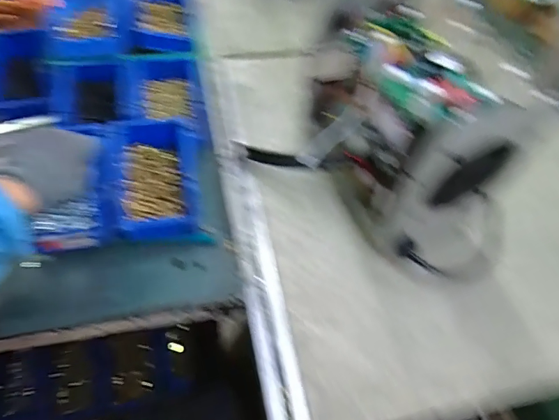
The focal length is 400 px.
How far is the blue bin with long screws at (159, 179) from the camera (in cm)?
53.7
